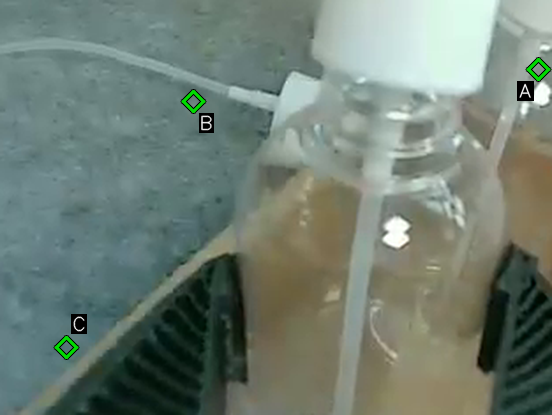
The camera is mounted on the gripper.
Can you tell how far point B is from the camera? 26.5 centimetres
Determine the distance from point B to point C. 9.4 centimetres
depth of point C 20.2 centimetres
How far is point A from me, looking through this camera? 13.2 centimetres
